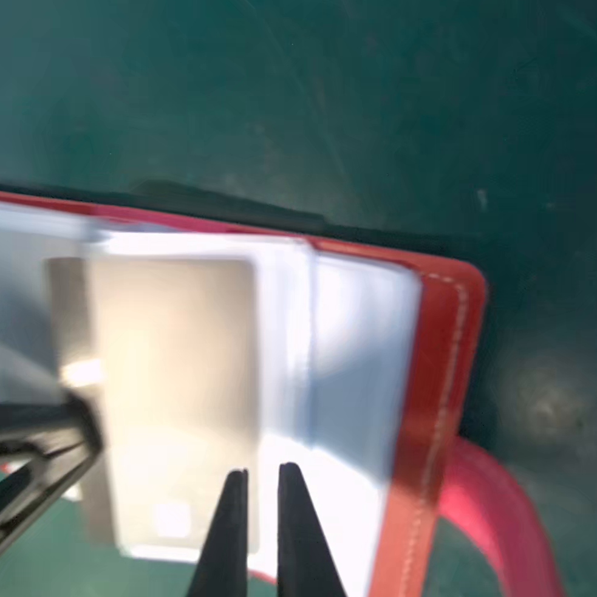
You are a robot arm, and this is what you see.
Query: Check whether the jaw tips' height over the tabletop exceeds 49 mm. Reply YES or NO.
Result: NO
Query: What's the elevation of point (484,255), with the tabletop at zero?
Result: 0 mm
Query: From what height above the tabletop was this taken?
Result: 96 mm
